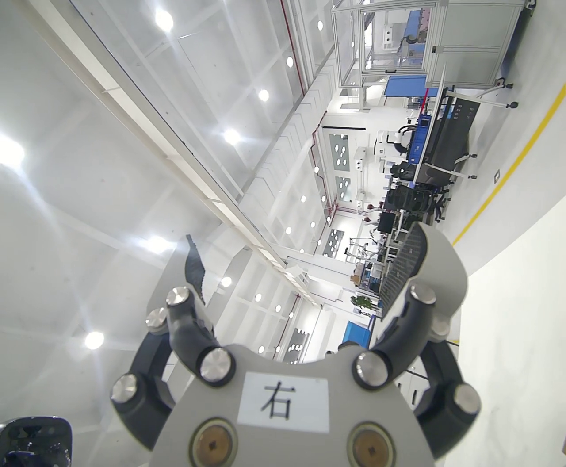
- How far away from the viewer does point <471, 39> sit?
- 196.3 centimetres
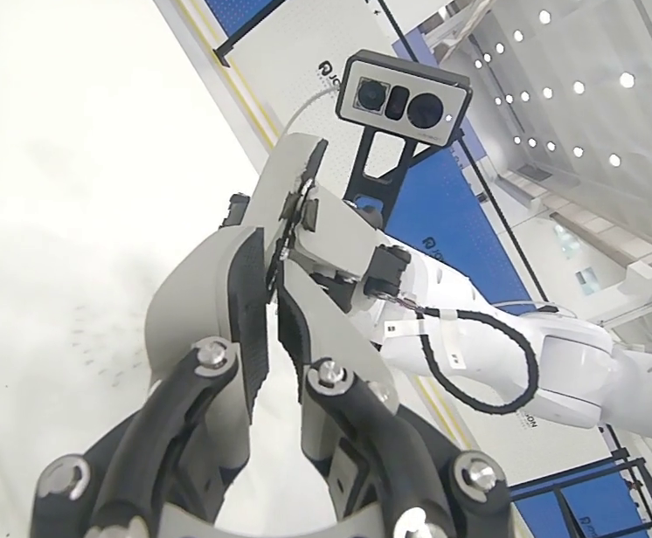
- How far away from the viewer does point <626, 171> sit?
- 600.9 centimetres
